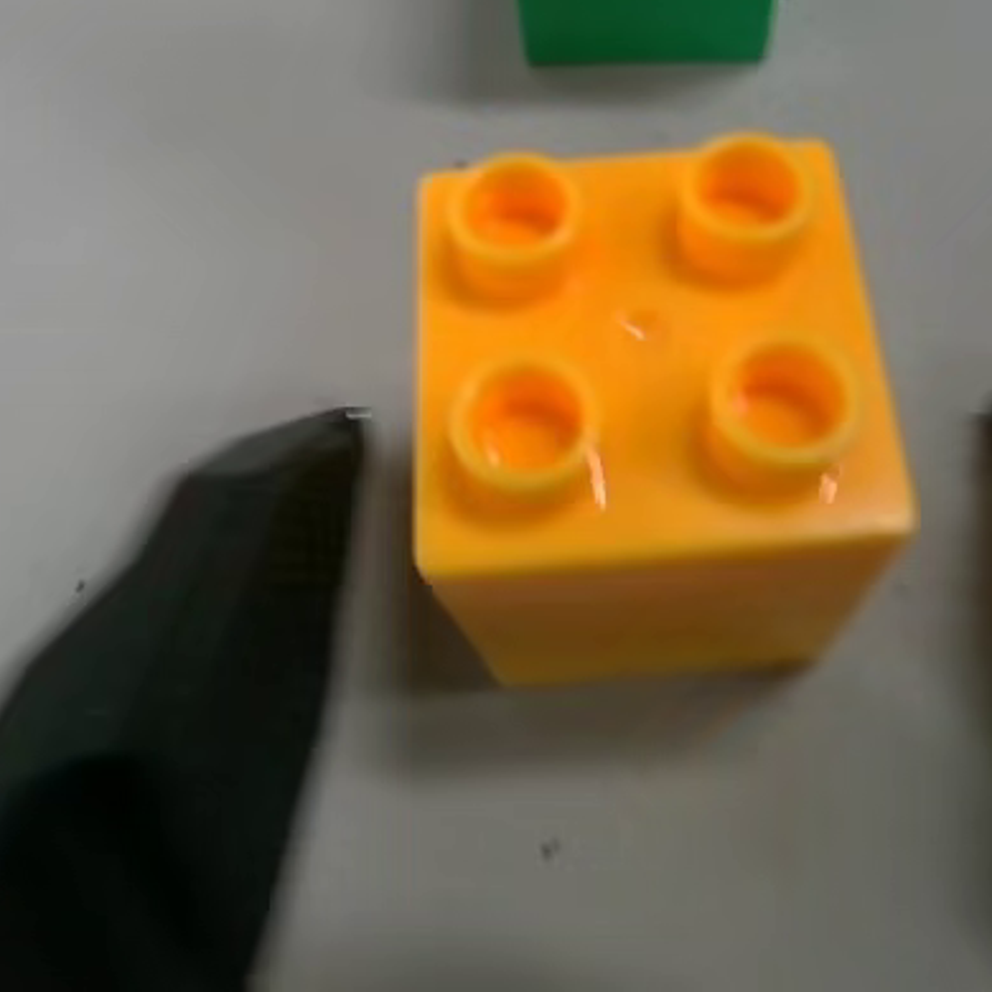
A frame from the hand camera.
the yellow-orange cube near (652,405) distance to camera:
7.5 cm.
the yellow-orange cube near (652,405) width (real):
3.6 cm.
